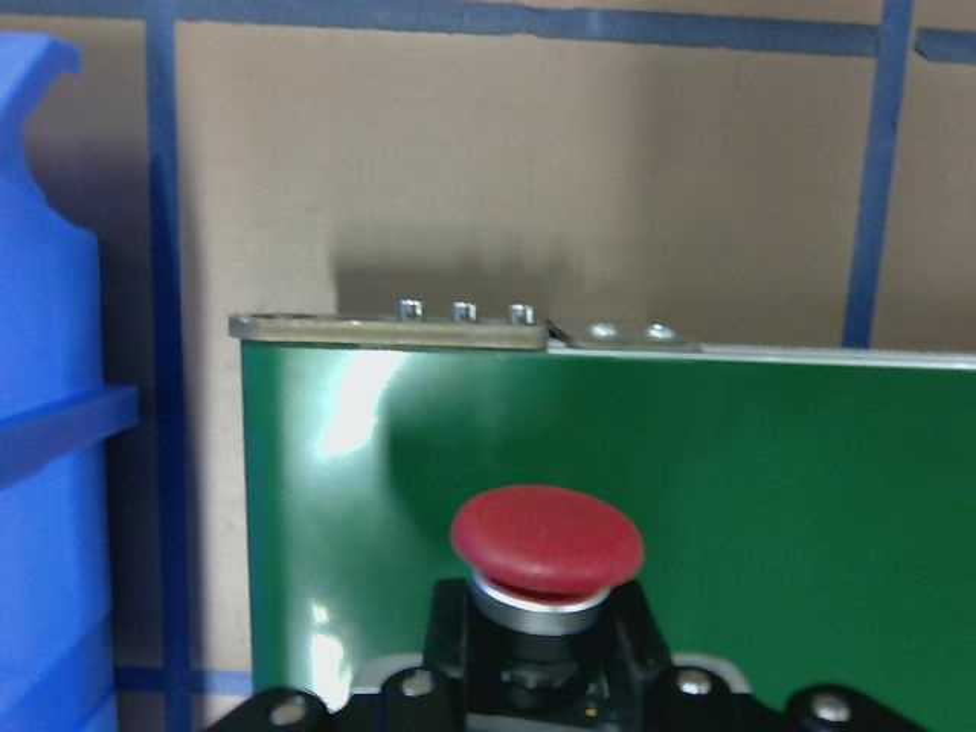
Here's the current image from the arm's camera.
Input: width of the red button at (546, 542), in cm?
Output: Best guess: 3.9 centimetres.
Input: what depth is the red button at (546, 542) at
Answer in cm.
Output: Roughly 14.2 centimetres from the viewpoint.
